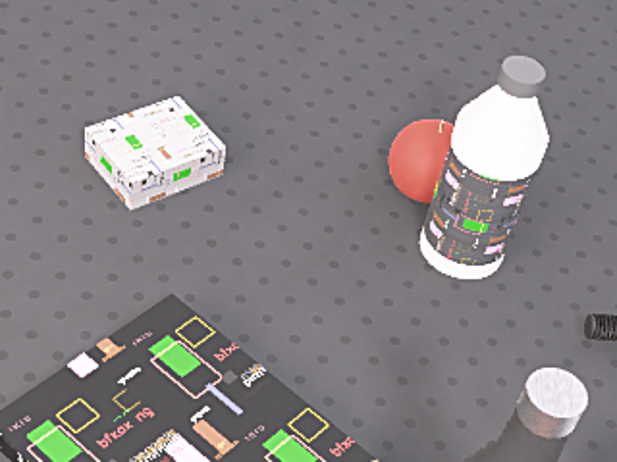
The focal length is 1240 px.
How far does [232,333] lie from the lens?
88.3 cm

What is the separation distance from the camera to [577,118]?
1115 millimetres

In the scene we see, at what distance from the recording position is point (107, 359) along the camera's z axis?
0.83m

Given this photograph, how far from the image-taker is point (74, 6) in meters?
1.12
